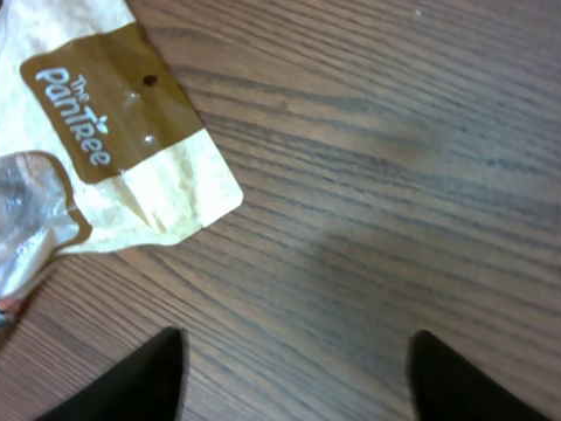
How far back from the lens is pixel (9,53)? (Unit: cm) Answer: 19.7
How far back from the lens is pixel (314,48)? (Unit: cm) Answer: 18.5
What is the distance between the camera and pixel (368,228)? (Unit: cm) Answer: 18.2
